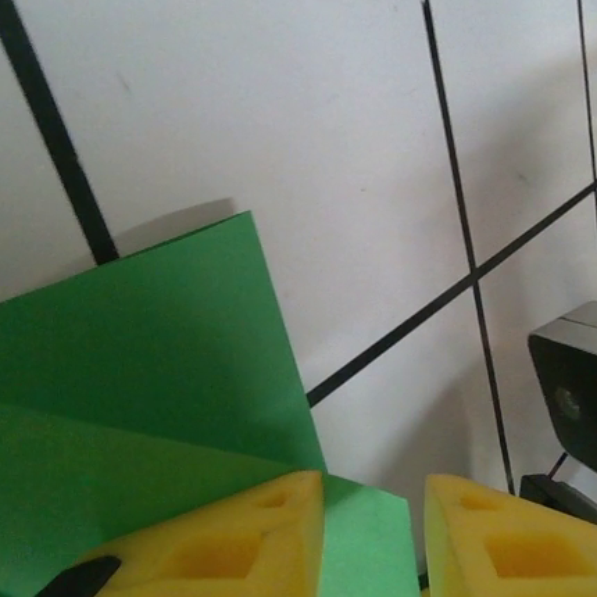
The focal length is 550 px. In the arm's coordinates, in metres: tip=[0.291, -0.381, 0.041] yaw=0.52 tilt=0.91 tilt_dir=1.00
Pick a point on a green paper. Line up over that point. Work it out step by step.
Green paper: at (50, 488)
Where the gripper would land: (259, 455)
Offset right in the picture ~ -0.046 m
Offset up in the picture ~ 0.014 m (measured parallel to the ground, though from here the point appears below the landing spot)
Picture right, in the arm's axes = (cos(yaw), sin(yaw)) = (cos(0.52), sin(0.52)) = (0.868, 0.497)
Picture up, in the arm's axes = (-sin(yaw), cos(yaw)) = (-0.497, 0.868)
Move = offset right * picture right + offset up * picture up = -0.046 * (0.868, 0.497) + 0.014 * (-0.497, 0.868) = (-0.047, -0.011) m
Goal = tip + move = (0.291, -0.381) + (-0.047, -0.011) = (0.244, -0.392) m
Length of the move = sqrt((-0.047)**2 + (-0.011)**2) = 0.048 m
Lined up before moving (within 0.02 m)? 0.048 >= 0.02, so no
